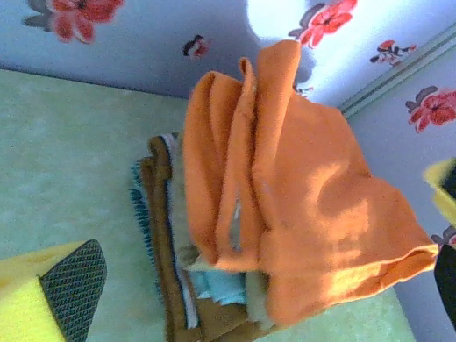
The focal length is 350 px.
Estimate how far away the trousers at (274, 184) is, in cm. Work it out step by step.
True size ≈ 27.9 cm
Opposite edges: (201, 78), (353, 300)
Apparent size = √((353 - 201)² + (300 - 78)²) = 269 px
Distance from the camera = focal length × true size / apparent size = 350 × 27.9 / 269 = 36.3 cm
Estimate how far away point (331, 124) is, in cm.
51.5
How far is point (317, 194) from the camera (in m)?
0.352
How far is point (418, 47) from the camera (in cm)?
68.7
